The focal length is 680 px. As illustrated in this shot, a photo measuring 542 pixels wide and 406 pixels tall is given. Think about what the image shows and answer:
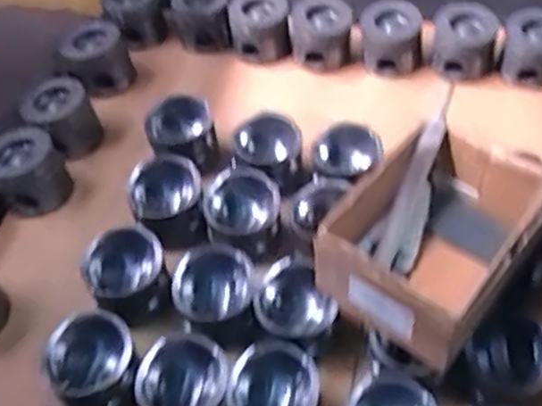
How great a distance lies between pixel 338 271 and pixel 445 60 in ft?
1.458

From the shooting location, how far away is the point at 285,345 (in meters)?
0.649

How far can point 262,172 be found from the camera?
0.788 m

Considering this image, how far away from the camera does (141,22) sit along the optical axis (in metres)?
1.029

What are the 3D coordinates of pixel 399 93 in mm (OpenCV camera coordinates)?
(183, -156, 965)

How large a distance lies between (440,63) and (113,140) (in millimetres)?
462

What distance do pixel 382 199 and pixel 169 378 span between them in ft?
0.902

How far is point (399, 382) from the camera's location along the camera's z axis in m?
0.622

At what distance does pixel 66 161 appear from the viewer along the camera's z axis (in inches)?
35.88

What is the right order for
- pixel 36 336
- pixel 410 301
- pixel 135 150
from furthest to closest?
pixel 135 150
pixel 36 336
pixel 410 301

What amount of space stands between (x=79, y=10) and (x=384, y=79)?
79.8cm

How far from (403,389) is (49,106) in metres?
0.577

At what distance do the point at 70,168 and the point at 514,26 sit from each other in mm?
615

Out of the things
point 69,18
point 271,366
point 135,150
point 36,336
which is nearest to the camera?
point 271,366

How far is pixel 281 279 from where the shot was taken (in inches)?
28.02

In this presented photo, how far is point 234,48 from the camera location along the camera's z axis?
1.009 metres

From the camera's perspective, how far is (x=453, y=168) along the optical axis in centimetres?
69.8

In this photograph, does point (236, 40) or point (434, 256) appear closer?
point (434, 256)

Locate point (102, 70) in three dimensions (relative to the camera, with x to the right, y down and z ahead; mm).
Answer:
(-234, -184, 966)

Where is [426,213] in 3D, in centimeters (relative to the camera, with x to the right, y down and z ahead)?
(16.2, 1.1, 70.9)

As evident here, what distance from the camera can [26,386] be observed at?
81.7cm

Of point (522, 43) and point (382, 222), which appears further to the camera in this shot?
point (522, 43)

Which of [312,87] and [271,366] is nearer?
[271,366]
